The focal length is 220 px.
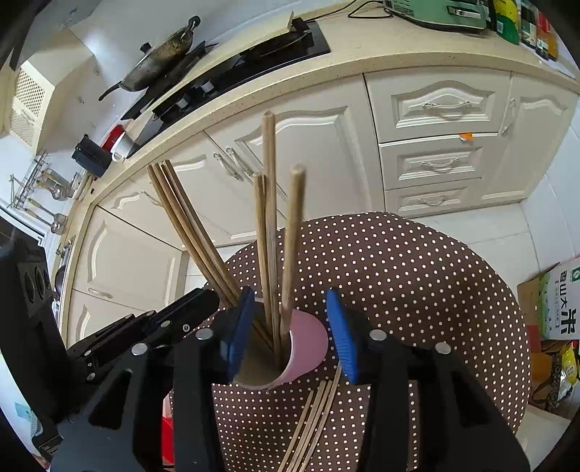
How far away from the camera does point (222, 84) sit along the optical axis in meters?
0.47

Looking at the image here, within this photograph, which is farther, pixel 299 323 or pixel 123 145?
pixel 123 145

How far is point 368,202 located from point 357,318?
75.6 cm

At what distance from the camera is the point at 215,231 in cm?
105.9

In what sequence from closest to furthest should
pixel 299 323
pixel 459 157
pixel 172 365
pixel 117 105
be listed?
pixel 172 365
pixel 299 323
pixel 459 157
pixel 117 105

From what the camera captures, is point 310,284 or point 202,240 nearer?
point 202,240

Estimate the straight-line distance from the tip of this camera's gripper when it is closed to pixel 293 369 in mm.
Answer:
75

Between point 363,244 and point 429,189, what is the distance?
1.980 feet

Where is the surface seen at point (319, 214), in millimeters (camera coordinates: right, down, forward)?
(122, -88, 882)

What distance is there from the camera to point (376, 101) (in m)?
0.40

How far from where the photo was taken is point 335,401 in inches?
8.04

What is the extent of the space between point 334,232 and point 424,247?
0.395 feet

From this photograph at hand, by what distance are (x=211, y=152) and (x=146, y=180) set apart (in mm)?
309

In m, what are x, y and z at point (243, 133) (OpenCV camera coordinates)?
(-0.115, -0.258, 0.508)

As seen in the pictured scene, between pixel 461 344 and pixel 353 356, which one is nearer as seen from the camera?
pixel 353 356

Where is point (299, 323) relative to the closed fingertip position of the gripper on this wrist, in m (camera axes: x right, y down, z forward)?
(0.008, 0.039, 0.054)

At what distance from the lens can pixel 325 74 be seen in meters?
0.35

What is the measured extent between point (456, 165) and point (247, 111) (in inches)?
25.03

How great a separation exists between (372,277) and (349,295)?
3.5 centimetres

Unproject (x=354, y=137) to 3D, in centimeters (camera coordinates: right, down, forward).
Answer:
(16.4, -24.9, 50.8)

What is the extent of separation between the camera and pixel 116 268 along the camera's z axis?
2.857 ft

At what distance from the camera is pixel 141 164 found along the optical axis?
1.893 feet

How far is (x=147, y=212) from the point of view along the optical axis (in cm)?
87.1

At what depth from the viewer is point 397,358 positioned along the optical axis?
6.3 centimetres

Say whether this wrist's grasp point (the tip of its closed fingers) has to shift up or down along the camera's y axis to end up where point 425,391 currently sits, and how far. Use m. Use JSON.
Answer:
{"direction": "down", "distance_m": 0.019}

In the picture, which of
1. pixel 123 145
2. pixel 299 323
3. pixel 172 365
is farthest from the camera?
pixel 123 145

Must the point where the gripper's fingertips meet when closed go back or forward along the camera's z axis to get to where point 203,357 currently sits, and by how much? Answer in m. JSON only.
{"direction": "back", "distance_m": 0.061}
